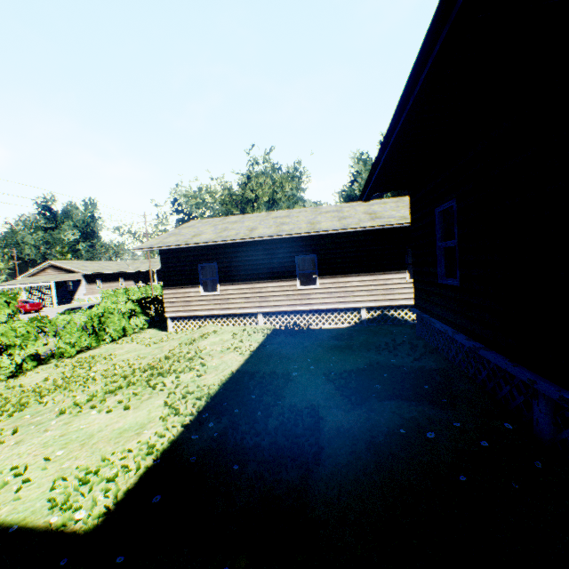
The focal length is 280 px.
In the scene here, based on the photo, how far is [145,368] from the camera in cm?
758

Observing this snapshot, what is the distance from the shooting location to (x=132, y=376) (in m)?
7.37

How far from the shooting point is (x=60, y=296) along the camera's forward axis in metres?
43.5

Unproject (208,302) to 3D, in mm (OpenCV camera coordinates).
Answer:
(-3895, 934, 14578)

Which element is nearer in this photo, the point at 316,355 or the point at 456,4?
the point at 456,4

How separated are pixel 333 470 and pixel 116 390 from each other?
16.6 feet

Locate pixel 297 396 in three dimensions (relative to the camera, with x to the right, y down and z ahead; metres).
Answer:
(0.23, 1.96, 4.99)

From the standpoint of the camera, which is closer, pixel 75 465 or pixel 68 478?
pixel 68 478

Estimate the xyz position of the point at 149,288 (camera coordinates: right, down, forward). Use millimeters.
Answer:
(-20210, 600, 42688)

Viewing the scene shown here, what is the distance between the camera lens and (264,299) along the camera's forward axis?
14.1 m

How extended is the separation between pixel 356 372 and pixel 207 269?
16.0 metres

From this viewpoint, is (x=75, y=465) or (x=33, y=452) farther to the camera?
(x=33, y=452)

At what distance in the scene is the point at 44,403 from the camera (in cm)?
666

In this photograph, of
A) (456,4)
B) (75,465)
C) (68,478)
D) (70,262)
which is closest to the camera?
(456,4)

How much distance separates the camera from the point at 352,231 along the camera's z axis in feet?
43.2

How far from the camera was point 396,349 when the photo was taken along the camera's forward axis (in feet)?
23.3

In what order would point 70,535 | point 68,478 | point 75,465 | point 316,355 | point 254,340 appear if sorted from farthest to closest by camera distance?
point 254,340 > point 316,355 > point 75,465 > point 68,478 > point 70,535

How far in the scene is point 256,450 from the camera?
3541 mm

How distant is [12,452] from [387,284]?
12.7m

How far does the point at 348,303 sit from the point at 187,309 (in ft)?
27.0

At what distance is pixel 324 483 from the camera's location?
2957 millimetres

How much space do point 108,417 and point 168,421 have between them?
1183mm

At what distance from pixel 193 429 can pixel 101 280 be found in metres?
50.2
